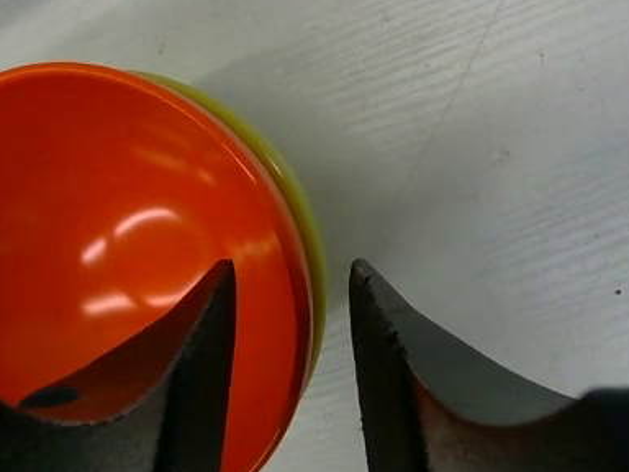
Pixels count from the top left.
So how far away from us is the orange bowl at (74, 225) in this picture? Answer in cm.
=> The depth is 18.8cm.
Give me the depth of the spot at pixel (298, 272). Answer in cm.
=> Roughly 13.3cm from the viewpoint.
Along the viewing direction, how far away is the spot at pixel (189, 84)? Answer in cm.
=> Its depth is about 21.2cm.
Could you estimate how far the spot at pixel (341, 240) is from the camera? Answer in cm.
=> About 21.0cm from the camera.
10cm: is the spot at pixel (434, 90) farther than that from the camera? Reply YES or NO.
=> YES
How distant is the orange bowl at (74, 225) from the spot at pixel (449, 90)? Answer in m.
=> About 0.119m.
